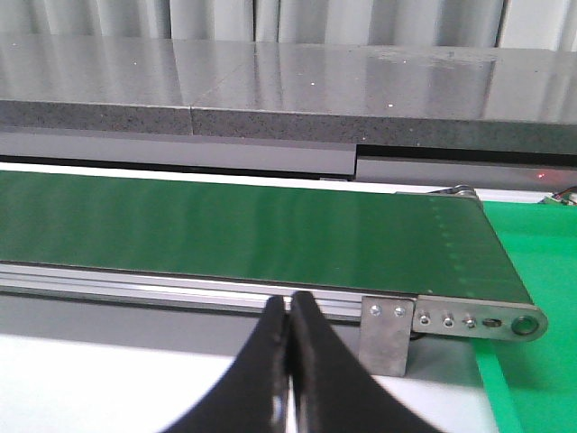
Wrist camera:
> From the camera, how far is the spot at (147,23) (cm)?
The depth is 118.0 cm.
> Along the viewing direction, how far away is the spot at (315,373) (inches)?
Somewhere near 3.1 in.
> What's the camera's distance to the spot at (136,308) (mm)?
It's 381 mm away.
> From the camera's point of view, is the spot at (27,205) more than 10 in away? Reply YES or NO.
YES
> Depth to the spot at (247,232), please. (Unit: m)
I'd estimate 0.357 m.
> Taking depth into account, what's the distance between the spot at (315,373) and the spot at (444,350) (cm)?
29.0 cm or so.
